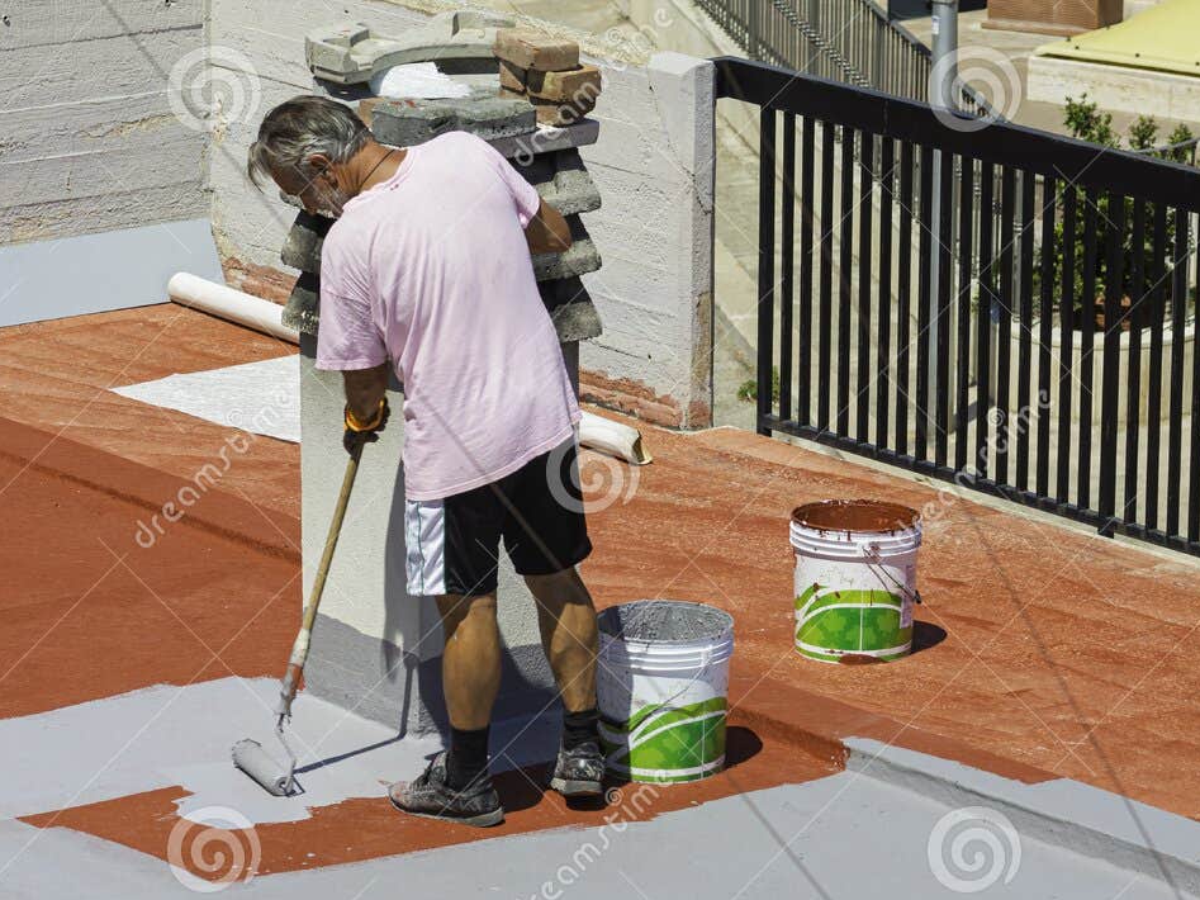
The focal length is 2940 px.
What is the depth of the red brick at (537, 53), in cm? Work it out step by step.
Edges: (492, 44), (581, 62)
Physical span ≈ 28.0 cm
Apparent span = sqrt((581 - 492)^2 + (62 - 44)^2) = 91 px
Depth = focal length * physical span / apparent span = 2940 * 28.0 / 91 = 904.6 cm
